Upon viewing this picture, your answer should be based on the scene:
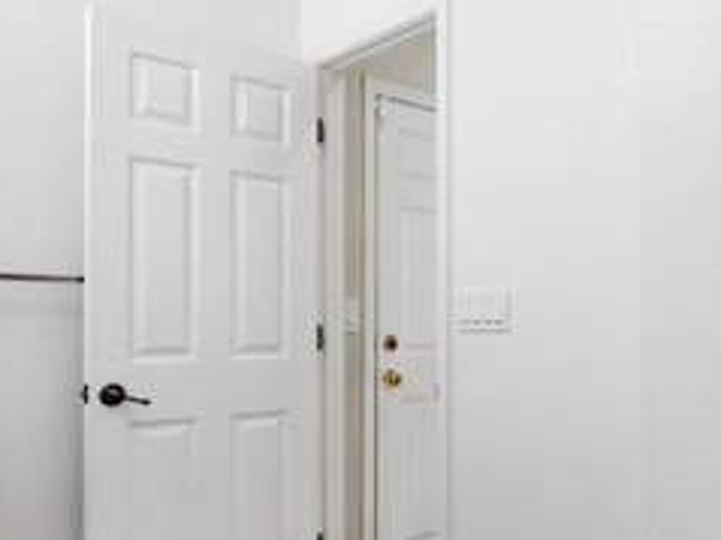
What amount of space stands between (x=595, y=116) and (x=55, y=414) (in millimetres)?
1221

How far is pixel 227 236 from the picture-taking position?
215 centimetres

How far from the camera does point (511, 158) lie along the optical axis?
1.93 metres

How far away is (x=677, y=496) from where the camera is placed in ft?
3.82

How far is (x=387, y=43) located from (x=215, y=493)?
143 cm

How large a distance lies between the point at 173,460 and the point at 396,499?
3.22 feet

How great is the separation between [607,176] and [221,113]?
3.67 ft

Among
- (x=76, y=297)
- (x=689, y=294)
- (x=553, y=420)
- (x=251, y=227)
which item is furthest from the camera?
(x=251, y=227)

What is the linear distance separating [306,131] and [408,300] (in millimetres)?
872

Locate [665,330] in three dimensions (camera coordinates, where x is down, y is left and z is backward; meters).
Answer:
(0.10, -0.53, -1.20)

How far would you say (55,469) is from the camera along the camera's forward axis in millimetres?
1130

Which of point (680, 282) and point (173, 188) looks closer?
point (680, 282)

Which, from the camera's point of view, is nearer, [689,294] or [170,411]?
[689,294]

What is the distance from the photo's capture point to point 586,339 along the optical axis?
169 cm

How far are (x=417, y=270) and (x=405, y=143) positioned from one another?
0.50 m

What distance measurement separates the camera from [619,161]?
64.4 inches

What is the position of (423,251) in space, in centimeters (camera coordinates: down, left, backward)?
(-7, -29, -308)

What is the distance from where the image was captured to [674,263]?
1.19 meters

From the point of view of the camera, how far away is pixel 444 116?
2128mm

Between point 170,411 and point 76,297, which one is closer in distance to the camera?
point 76,297

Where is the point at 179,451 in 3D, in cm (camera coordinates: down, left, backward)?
(51, 45, -228)

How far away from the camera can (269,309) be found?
2.25 m

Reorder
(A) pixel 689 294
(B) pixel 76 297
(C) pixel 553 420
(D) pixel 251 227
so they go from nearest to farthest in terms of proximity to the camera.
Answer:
(A) pixel 689 294
(B) pixel 76 297
(C) pixel 553 420
(D) pixel 251 227
